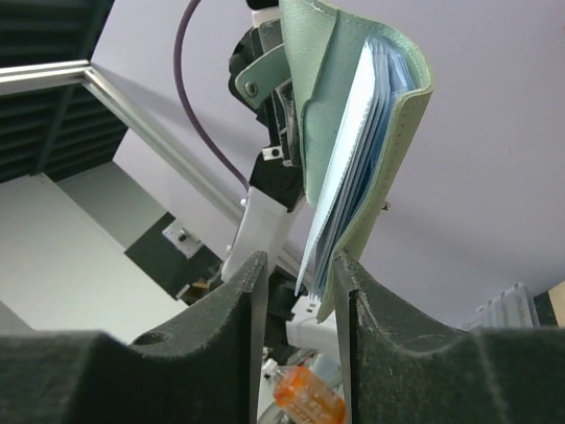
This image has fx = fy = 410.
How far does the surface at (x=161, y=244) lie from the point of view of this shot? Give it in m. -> I'd estimate 1.33 metres.
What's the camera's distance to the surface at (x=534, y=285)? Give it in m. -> 0.70 metres from the camera.
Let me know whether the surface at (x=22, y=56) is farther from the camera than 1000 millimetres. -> yes
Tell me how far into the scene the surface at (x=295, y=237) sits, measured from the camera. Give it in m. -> About 0.86 metres.
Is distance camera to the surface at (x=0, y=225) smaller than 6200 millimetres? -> yes
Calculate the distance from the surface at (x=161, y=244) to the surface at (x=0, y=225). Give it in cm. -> Roughly 223 centimetres in a straight line.
